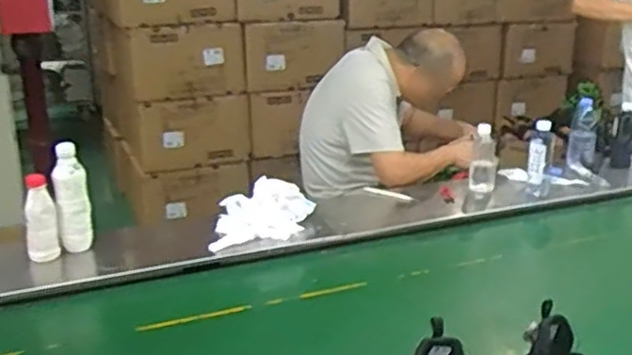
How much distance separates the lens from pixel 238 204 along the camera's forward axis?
1.44 metres

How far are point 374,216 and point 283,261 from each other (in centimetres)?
40.0

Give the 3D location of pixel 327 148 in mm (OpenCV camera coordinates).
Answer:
(31, -79, 1868)

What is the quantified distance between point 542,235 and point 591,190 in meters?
0.24

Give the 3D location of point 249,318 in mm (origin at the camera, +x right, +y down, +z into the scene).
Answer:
(-108, 228, 1128)

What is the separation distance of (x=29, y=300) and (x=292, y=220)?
514mm

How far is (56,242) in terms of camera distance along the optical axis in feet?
4.21

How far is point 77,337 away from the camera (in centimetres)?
109.2

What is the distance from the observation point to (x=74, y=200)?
4.214 ft

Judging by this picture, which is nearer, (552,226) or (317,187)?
(552,226)

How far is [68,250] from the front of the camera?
51.22 inches

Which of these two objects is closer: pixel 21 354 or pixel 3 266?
pixel 21 354

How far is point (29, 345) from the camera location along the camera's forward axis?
1064 millimetres

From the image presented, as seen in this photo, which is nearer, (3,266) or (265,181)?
(3,266)

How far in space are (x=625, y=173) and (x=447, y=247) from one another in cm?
68.8

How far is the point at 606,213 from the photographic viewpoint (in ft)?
5.25

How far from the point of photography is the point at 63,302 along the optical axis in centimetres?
118.1

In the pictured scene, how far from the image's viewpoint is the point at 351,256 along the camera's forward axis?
4.503ft

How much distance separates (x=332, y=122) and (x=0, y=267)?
0.89 meters

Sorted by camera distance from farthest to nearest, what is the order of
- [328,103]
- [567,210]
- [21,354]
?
[328,103] > [567,210] > [21,354]

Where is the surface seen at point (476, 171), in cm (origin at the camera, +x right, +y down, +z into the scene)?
(38.5, -1.4, 164.8)

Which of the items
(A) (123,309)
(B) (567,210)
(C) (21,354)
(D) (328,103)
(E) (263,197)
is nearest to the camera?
(C) (21,354)

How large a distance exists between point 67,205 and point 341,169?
828 mm
